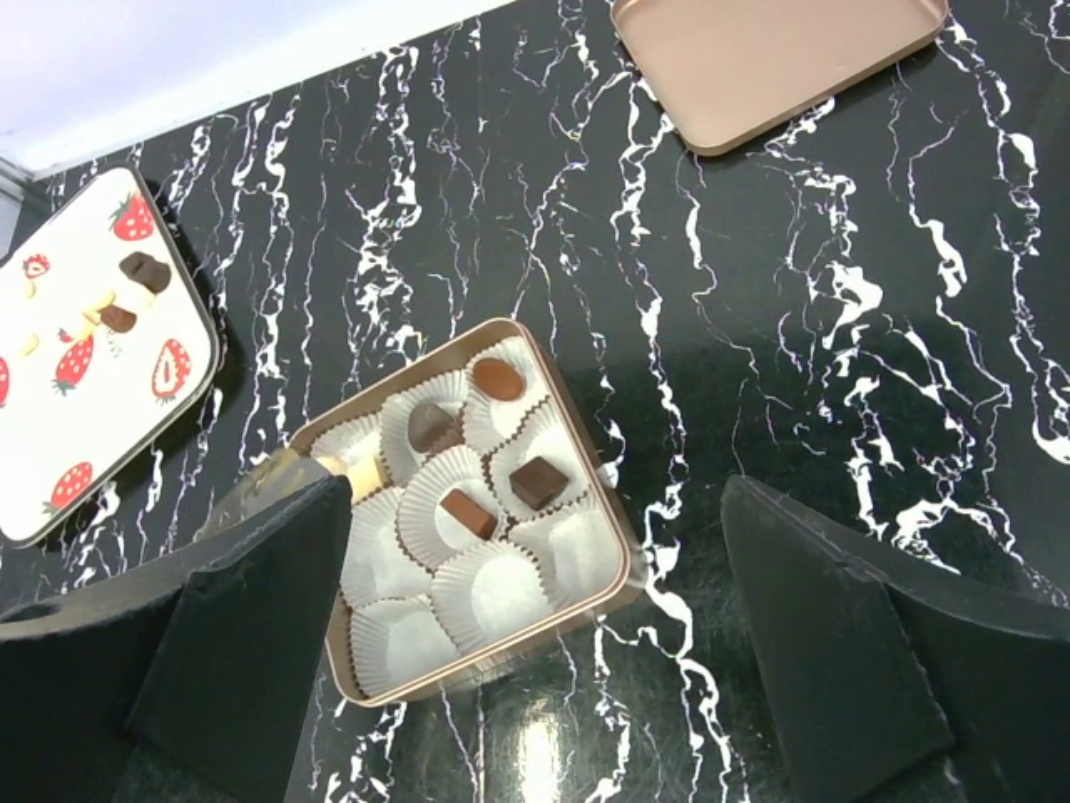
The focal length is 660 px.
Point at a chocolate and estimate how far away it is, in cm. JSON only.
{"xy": [537, 480], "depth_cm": 40.9}
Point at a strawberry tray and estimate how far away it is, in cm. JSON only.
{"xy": [109, 343], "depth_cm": 61.7}
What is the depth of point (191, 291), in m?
0.583
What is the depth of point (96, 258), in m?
0.666
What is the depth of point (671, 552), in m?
0.384
